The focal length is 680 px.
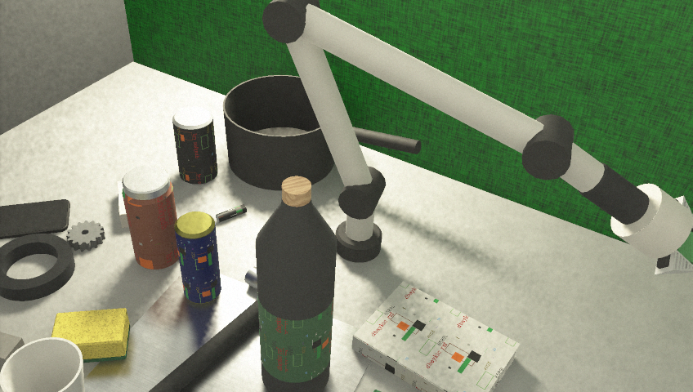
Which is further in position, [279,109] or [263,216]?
[279,109]

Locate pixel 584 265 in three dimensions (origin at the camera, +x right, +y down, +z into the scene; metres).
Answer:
(0.374, 0.110, 1.065)

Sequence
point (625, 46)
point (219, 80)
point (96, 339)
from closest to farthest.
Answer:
1. point (96, 339)
2. point (625, 46)
3. point (219, 80)

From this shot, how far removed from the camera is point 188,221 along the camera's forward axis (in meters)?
0.90

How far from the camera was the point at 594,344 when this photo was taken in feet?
3.10

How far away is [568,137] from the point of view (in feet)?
2.60

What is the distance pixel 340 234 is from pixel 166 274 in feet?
0.87

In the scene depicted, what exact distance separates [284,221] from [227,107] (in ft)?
1.81

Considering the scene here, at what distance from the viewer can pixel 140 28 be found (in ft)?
4.67

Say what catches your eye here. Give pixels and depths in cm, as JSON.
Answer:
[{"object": "battery", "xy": [230, 213], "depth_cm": 110.0}, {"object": "jar", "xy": [151, 216], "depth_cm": 93.9}, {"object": "bottle", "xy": [296, 292], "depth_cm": 72.0}, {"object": "can", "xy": [198, 256], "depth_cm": 89.9}]

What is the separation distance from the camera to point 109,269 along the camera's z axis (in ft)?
3.30

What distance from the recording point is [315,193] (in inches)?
46.00

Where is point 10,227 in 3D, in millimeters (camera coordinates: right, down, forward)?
(-523, 49, 1054)

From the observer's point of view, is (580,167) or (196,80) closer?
(580,167)

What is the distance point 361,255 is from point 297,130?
1.224ft

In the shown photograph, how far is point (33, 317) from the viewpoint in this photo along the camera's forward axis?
931mm

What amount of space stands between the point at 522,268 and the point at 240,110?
57.2 centimetres

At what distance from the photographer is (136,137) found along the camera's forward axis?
1270mm
